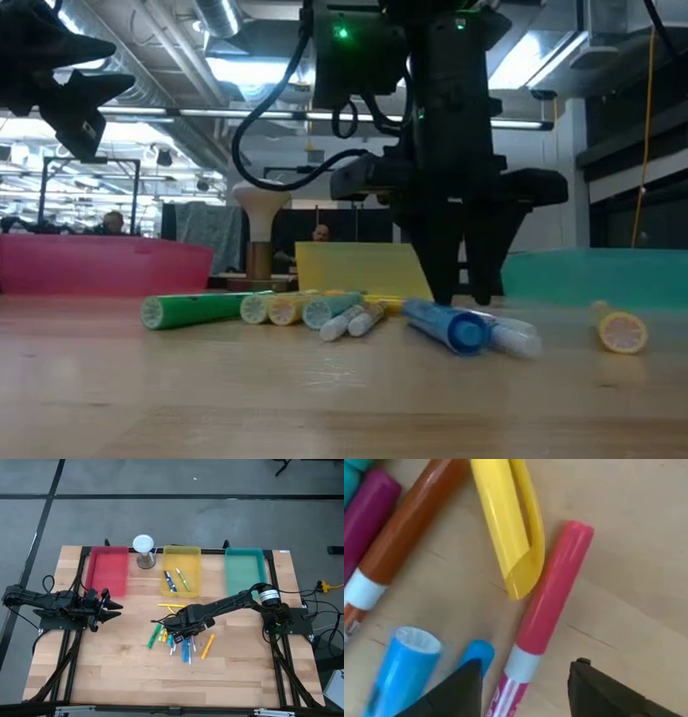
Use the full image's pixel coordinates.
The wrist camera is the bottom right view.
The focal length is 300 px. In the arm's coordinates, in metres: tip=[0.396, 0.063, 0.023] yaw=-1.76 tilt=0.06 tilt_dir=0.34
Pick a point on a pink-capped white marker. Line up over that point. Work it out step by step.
Pink-capped white marker: at (551, 580)
Where the gripper would land: (530, 668)
Offset right in the picture ≈ 0.007 m
Offset up in the picture ≈ 0.034 m
Picture right, in the arm's axes = (cos(yaw), sin(yaw)) = (cos(-1.76), sin(-1.76)) = (-0.188, -0.982)
Picture up, in the arm's axes = (-sin(yaw), cos(yaw)) = (0.982, -0.188)
Move = offset right * picture right + offset up * picture up = 0.007 * (-0.188, -0.982) + 0.034 * (0.982, -0.188) = (0.032, -0.013) m
New position = tip + move = (0.396, 0.063) + (0.032, -0.013) = (0.428, 0.050) m
Distance to move = sqrt(0.032^2 + (-0.013)^2) = 0.035 m
Already lined up (within 0.02 m)? 0.035 >= 0.02, so no
